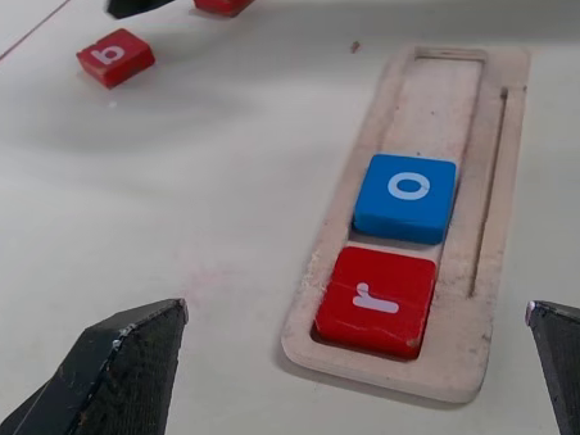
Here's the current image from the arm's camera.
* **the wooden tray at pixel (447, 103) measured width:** 2.4 inches
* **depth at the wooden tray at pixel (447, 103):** 8.3 inches
